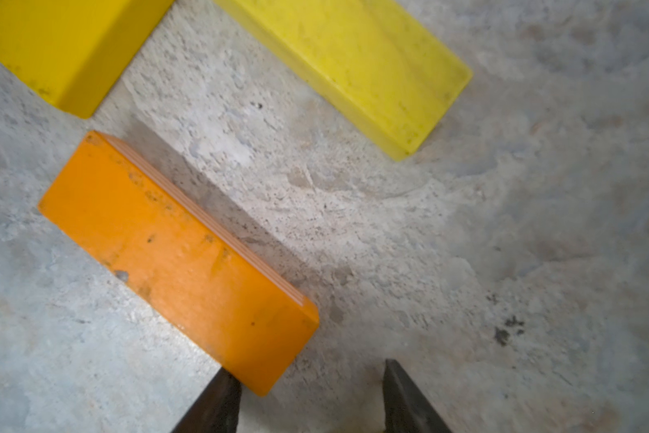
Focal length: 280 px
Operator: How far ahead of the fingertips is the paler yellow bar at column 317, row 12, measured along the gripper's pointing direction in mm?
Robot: 35
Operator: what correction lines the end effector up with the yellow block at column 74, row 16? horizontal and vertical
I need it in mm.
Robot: left 69, then up 100
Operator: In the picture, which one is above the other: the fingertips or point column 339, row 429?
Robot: the fingertips
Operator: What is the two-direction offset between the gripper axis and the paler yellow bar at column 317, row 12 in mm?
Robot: right 2, then up 101
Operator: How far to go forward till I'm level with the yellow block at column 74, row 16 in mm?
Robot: 34
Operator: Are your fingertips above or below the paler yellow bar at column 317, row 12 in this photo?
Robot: below
